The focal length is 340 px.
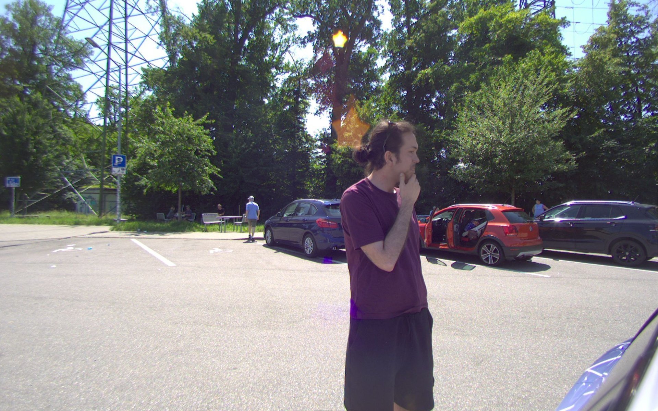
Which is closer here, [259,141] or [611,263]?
[611,263]

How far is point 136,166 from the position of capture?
29.6m

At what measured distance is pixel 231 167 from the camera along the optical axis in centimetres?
2677

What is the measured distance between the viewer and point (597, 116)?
2178cm

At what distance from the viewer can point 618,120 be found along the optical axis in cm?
2120

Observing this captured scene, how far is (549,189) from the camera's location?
65.7ft

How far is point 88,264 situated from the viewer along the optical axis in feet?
26.0

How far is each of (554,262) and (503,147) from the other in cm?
967

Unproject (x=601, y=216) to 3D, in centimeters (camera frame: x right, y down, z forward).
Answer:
(730, 38, 896)

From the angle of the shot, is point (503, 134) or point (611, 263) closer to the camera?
point (611, 263)

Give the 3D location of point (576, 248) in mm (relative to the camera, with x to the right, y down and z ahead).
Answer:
(6863, 1228, 9284)

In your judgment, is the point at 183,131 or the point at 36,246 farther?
the point at 183,131

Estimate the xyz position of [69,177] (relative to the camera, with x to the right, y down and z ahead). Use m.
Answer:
(-29.02, -2.59, 38.72)

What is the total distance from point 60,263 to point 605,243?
1346 centimetres

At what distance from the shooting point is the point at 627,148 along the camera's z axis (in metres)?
18.8

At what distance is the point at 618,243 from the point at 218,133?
24388mm

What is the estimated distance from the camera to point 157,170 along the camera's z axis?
56.3 feet

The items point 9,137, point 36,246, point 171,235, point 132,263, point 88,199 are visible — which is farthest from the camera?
point 88,199

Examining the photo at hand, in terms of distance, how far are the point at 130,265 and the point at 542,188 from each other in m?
18.3

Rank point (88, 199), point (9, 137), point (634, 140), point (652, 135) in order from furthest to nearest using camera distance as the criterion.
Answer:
point (88, 199)
point (9, 137)
point (652, 135)
point (634, 140)

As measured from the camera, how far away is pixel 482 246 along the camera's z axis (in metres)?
8.55

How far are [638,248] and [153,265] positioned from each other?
38.3 feet

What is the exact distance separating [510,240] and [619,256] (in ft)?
10.4
